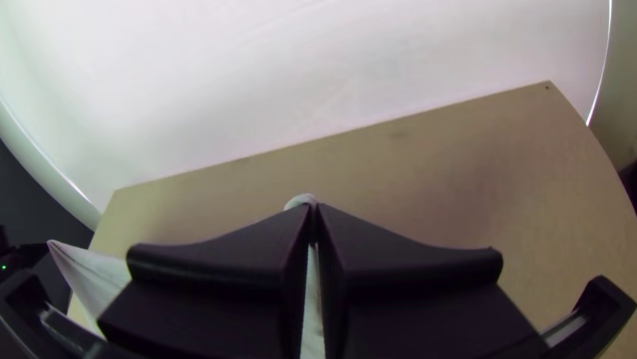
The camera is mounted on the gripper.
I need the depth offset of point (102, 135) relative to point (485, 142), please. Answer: by 8.4 in
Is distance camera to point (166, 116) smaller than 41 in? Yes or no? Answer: Yes.
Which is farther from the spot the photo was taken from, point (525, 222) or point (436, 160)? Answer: Looks like point (436, 160).
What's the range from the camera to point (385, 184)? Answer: Estimated at 13.9 in.
